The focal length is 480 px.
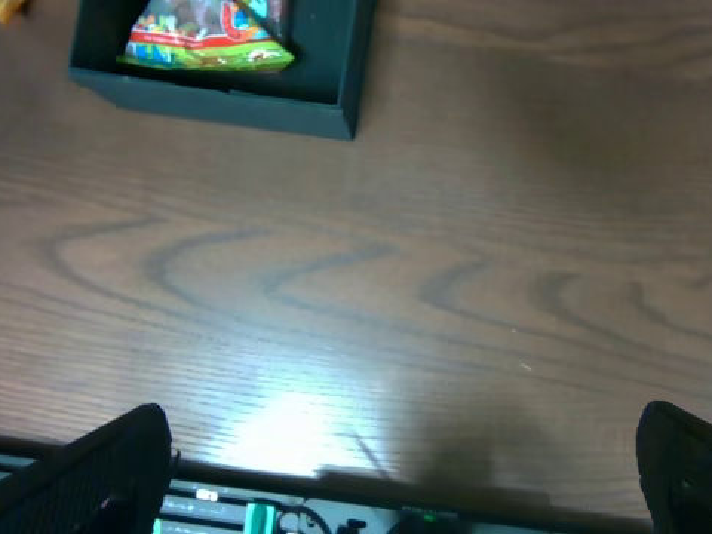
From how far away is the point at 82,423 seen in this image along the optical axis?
1.403ft

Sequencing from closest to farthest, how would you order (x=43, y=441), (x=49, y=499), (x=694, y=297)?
(x=49, y=499) → (x=694, y=297) → (x=43, y=441)

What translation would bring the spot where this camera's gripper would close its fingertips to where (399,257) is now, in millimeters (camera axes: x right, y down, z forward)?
(30, -43, 313)

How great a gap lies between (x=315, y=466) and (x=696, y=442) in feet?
1.234

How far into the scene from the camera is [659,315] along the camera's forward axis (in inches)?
15.31

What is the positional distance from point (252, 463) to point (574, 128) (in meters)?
0.396

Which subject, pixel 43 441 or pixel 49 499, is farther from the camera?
pixel 43 441

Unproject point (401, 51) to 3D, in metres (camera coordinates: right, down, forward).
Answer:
(0.040, -0.186, 0.411)

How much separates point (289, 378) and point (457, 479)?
0.165 metres

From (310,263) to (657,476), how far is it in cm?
34.6

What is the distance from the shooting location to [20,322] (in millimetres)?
434

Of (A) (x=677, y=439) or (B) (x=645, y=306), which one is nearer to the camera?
(A) (x=677, y=439)

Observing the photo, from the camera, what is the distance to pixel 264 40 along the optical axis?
0.376 meters

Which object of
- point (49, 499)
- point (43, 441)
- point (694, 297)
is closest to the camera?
point (49, 499)

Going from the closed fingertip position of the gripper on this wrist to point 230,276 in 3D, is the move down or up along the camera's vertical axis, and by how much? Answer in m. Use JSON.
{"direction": "up", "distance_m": 0.026}

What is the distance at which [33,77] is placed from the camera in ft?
1.435

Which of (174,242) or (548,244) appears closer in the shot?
(548,244)

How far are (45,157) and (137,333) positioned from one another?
171 millimetres

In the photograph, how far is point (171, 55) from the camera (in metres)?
0.386

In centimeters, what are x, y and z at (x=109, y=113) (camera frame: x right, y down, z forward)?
(-21.2, -13.3, 43.1)

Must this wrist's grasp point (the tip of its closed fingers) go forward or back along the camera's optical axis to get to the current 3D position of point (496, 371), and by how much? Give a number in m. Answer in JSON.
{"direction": "forward", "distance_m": 0.305}

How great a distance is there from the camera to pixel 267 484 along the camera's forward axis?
413 mm

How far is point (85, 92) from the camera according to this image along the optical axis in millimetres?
433

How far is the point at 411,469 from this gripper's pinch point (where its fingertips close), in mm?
340

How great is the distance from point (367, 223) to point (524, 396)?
0.652 ft

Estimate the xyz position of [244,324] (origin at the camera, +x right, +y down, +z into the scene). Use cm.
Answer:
(-9.4, 4.8, 41.8)

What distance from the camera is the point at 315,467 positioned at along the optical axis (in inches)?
16.16
